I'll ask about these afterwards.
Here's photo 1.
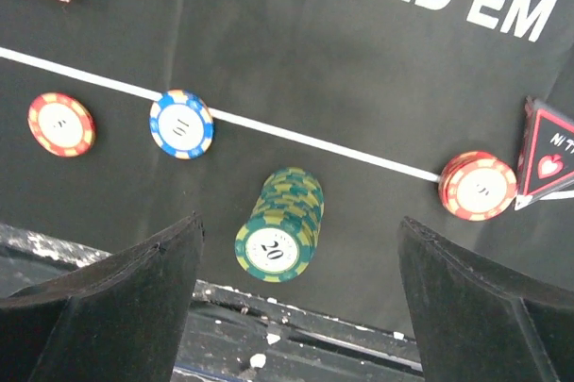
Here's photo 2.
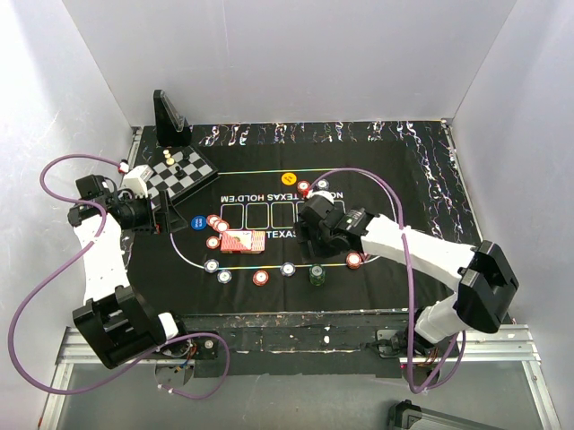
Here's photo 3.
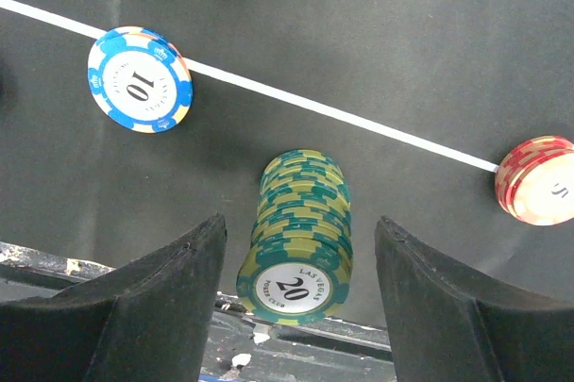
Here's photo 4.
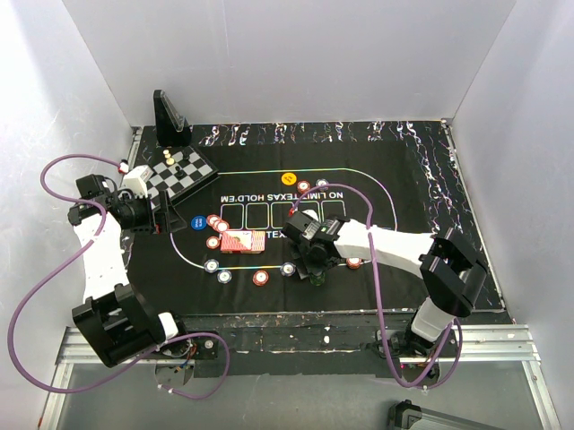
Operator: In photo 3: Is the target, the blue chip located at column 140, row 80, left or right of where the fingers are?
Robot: left
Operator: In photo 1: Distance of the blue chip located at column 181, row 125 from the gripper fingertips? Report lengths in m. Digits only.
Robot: 0.12
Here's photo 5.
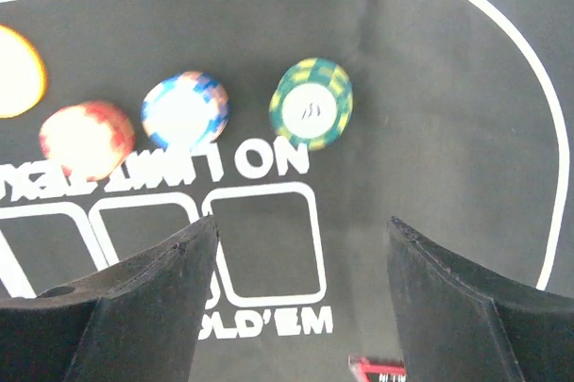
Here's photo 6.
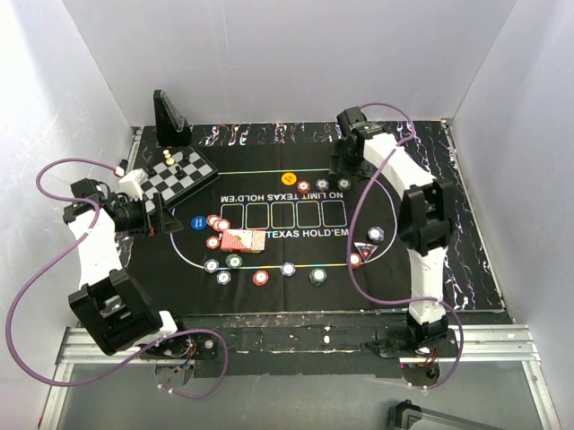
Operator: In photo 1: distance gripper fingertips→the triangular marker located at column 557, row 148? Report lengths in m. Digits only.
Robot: 0.17
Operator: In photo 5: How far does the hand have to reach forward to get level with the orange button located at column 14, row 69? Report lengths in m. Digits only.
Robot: 0.10
